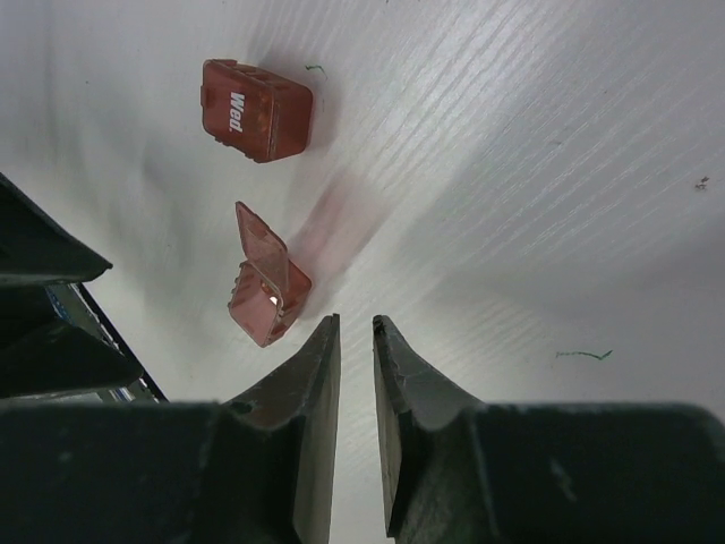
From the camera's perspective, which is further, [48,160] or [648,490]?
[48,160]

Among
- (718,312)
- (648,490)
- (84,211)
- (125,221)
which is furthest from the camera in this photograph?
(84,211)

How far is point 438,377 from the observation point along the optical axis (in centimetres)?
9.3

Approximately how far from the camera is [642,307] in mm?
125

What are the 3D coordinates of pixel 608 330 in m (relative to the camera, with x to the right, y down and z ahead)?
(0.075, 0.017, 0.133)

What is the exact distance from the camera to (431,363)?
18.0cm

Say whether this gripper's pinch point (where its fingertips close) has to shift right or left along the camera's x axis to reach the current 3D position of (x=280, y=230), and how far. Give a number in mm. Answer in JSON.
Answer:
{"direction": "left", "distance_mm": 36}

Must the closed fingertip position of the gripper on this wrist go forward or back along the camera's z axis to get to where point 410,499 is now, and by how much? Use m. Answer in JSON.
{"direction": "back", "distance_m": 0.086}

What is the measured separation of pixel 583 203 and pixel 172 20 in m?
0.19

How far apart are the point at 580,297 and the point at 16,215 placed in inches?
9.80

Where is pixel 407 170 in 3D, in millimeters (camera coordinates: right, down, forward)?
(16, -36, 154)

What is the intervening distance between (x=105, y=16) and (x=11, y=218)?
112 mm

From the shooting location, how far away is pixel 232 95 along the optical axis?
0.16 meters

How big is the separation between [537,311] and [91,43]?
0.27 metres

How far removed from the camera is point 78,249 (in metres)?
0.20

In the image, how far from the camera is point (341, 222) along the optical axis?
18.1cm

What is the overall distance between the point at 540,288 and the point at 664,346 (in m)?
0.04

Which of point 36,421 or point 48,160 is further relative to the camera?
point 48,160

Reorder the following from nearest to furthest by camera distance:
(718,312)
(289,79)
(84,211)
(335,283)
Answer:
(718,312)
(289,79)
(335,283)
(84,211)

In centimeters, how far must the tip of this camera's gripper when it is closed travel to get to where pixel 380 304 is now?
3.6

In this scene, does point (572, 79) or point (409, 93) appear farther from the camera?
point (409, 93)

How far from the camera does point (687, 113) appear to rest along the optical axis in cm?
10.4

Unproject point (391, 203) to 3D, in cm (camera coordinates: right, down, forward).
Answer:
(1.1, -2.6, 16.3)

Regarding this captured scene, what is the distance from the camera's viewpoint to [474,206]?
0.14 metres

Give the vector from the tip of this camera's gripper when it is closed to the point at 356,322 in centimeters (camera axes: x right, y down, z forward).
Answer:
(-0.1, 0.5, 4.7)

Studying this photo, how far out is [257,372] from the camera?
0.859ft
